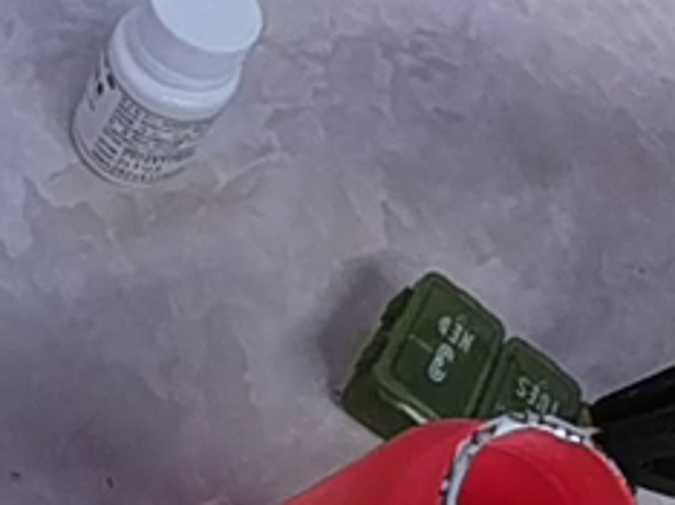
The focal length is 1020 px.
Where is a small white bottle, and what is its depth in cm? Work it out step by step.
Location: (171, 67)
Opposite edges: (107, 45), (226, 104)
Span in the image = √((226 - 107)² + (104 - 45)²) = 133 px
Real span ≈ 3.2 cm
Distance from the camera = focal length × real span / span in the image = 1020 × 3.2 / 133 = 24.5 cm
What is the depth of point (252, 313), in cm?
26.6
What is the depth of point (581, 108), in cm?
38.7
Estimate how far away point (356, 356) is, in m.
0.273
